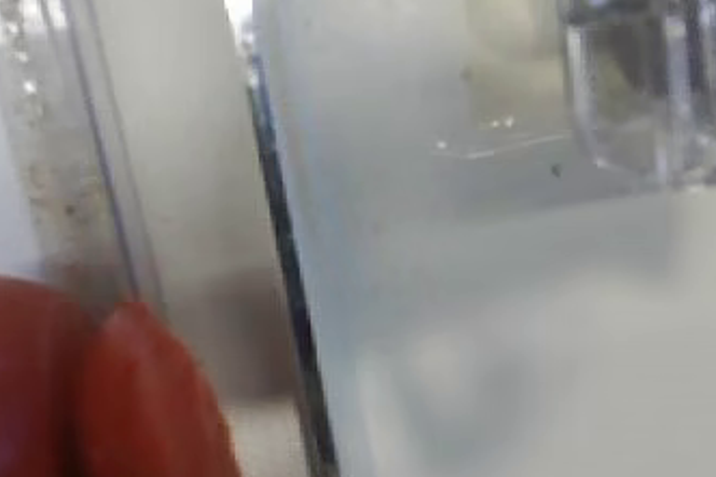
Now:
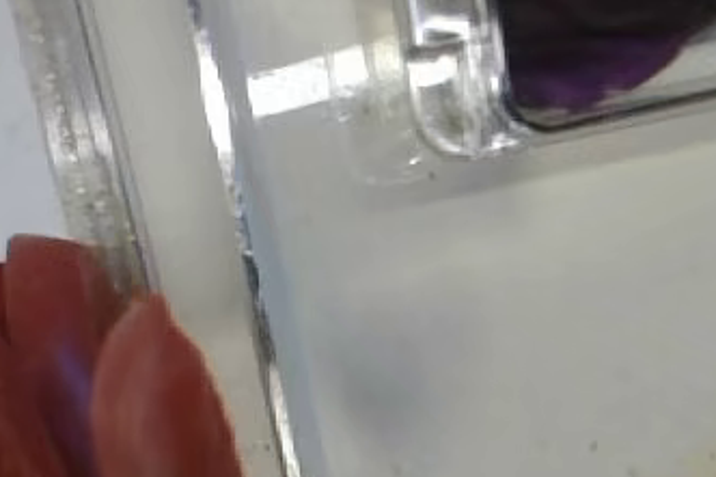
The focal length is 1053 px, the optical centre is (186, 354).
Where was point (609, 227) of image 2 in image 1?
out of view
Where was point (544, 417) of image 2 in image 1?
out of view
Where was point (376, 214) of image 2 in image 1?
[474, 224]
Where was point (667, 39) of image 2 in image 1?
out of view
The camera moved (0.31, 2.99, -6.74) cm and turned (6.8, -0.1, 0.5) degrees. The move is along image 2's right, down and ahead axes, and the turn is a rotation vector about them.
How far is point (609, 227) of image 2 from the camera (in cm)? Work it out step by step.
Same point in image 1: out of view, so can't triangulate
Depth by eye: about 23.5 cm
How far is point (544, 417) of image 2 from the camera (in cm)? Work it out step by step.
Same point in image 1: out of view, so can't triangulate
Depth by eye: about 23.9 cm
